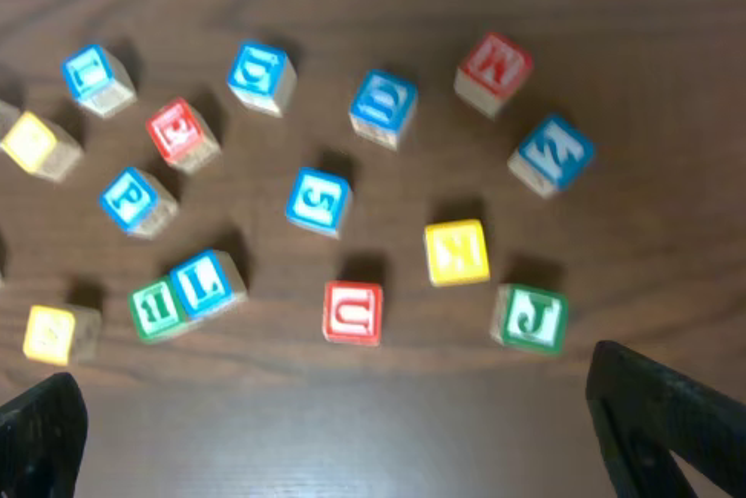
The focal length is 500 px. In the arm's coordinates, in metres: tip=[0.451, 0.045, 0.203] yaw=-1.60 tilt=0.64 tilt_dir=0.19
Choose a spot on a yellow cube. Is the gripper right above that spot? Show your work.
Yellow cube: pixel (454, 238)
Going straight down, the gripper lands at: (375, 344)
Error right in the image ≈ 0.044 m
Error up in the image ≈ 0.057 m
Image right, in the arm's axes = (cos(yaw), sin(yaw)) = (cos(-1.60), sin(-1.60)) = (-0.029, -1.000)
Image up, in the arm's axes = (-sin(yaw), cos(yaw)) = (1.000, -0.029)
Move = error right × image right + error up × image up = 0.044 × (-0.029, -1.000) + 0.057 × (1.000, -0.029) = (0.056, -0.046) m
Goal = tip + move = (0.451, 0.045) + (0.056, -0.046) = (0.507, -0.001) m
Distance to move = √(0.056² + (-0.046)²) = 0.072 m
Lined up (within 0.02 m)? 0.072 ≥ 0.02, so no
